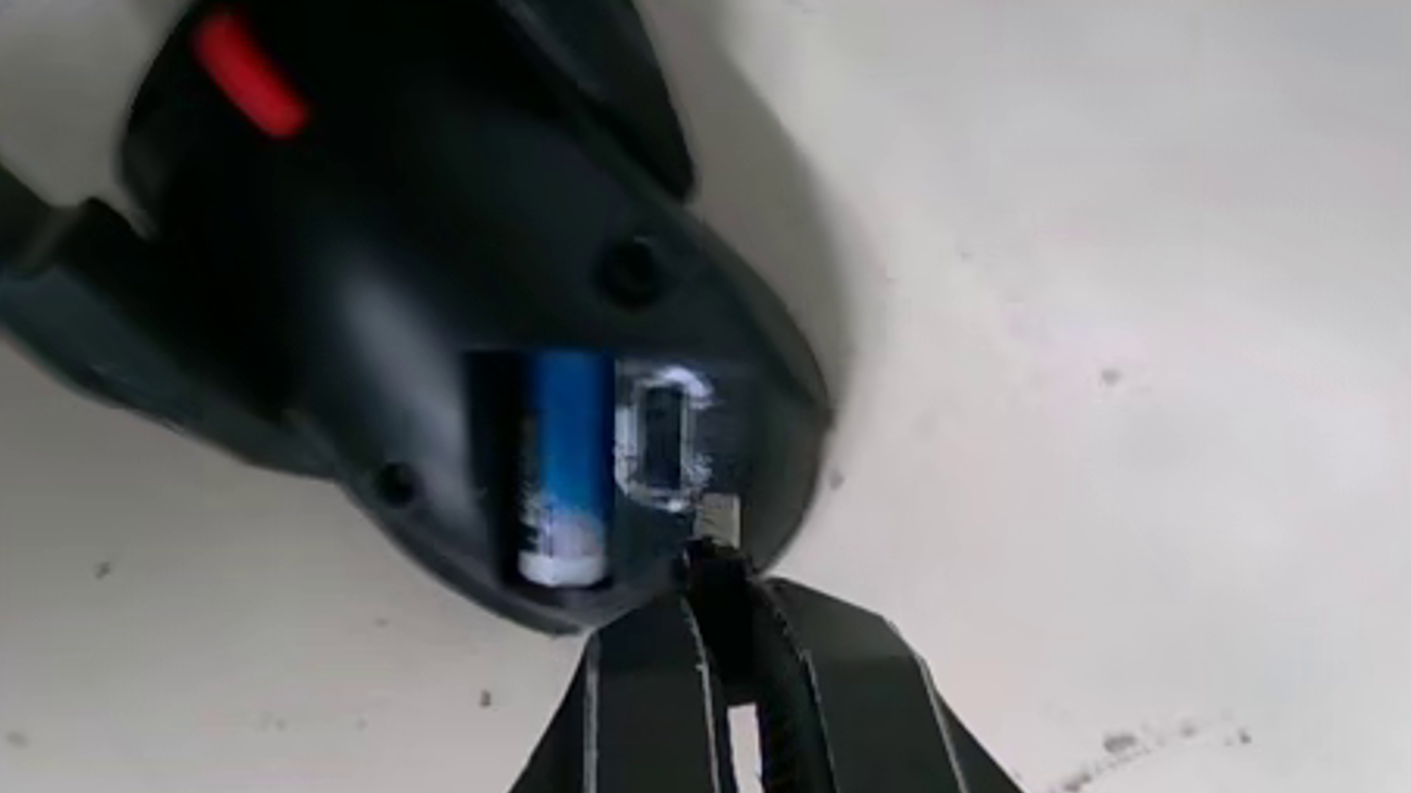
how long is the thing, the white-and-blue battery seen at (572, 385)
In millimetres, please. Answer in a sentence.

A ruler laid along the white-and-blue battery seen at (572, 385) would read about 31 mm.

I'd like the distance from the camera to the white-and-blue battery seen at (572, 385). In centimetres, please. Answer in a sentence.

The white-and-blue battery seen at (572, 385) is at a depth of 15.5 cm.

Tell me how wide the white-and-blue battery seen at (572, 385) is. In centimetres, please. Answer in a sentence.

Width-wise, the white-and-blue battery seen at (572, 385) comes in at 1.1 cm.

